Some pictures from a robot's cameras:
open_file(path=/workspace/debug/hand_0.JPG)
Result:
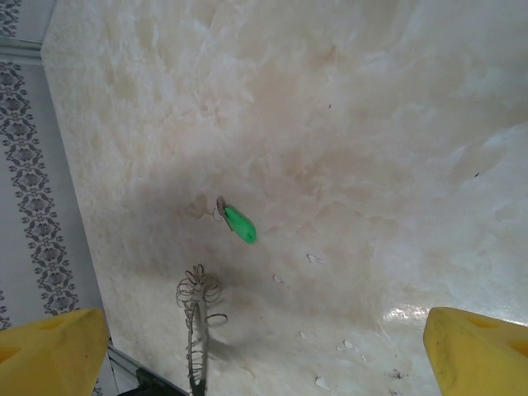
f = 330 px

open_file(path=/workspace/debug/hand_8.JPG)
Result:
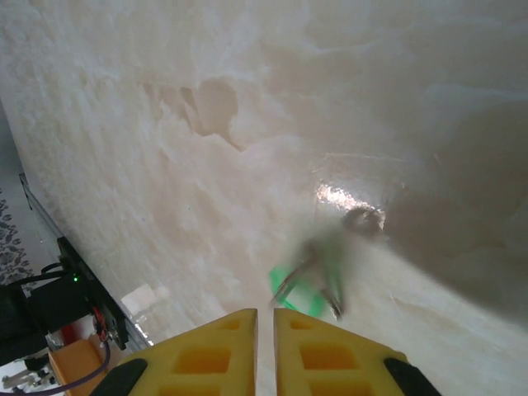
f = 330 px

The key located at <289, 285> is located 5.1 cm from the end effector's fingertips.
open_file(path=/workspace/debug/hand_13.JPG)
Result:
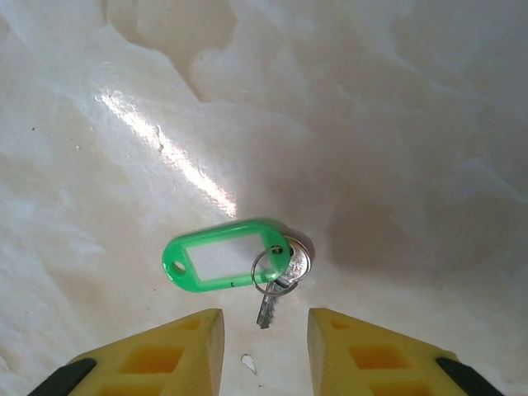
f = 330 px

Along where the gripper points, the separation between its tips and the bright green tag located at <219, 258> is 2.7 cm.
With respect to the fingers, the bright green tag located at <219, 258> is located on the left.
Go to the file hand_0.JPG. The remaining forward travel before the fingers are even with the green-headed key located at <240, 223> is 20.8 cm.
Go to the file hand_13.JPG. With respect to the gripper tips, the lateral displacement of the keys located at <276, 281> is 0.4 cm to the right.
